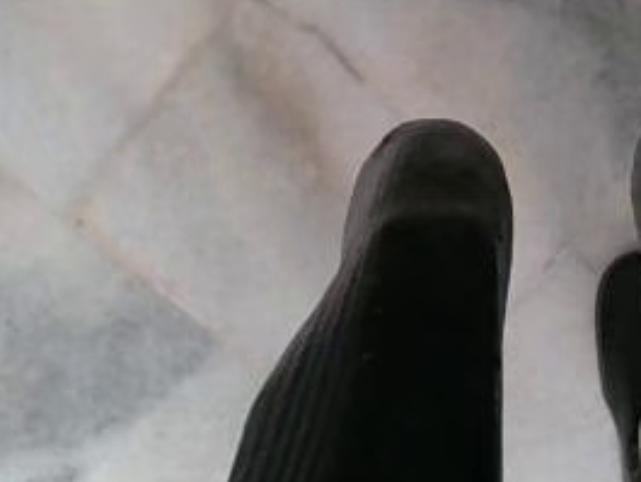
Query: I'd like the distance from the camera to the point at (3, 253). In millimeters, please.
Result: 739 mm.
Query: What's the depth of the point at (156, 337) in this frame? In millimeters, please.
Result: 719 mm.
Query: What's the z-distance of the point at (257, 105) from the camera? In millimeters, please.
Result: 686 mm.
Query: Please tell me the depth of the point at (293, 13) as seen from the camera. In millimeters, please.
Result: 674 mm.
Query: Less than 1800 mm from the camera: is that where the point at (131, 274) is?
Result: Yes.
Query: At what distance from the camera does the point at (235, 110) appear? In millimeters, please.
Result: 690 mm.
